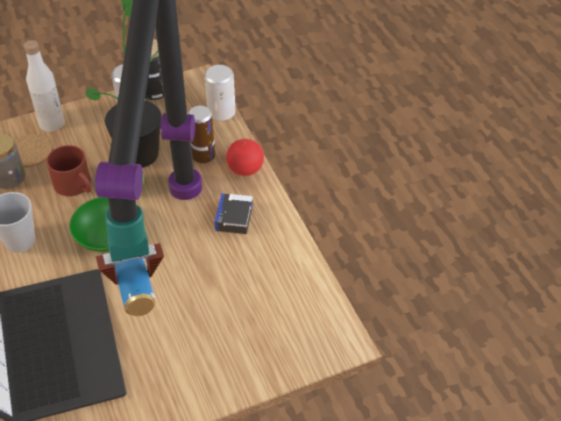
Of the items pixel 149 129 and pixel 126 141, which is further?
pixel 149 129

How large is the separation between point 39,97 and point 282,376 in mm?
863

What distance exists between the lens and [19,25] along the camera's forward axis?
3.861 m

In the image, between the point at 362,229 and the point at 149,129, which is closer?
the point at 149,129

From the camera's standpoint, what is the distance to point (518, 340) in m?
2.789

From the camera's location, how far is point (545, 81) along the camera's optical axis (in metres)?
3.600

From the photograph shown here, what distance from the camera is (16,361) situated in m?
1.665

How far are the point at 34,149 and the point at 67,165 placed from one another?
4.34 inches

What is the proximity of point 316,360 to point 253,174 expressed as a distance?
1.599ft

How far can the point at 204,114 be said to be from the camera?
6.334ft

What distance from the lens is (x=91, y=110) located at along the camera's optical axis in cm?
214.0

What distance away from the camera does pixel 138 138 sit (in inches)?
54.80

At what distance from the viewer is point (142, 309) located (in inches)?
58.63

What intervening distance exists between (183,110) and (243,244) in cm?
30.6

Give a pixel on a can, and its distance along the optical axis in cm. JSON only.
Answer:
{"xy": [220, 92], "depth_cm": 204.1}

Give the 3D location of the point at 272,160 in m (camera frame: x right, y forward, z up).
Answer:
(-0.031, 3.316, 0.187)

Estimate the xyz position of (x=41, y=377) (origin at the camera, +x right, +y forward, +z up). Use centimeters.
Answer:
(-43.9, 164.2, -30.7)

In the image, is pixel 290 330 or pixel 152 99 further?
pixel 152 99
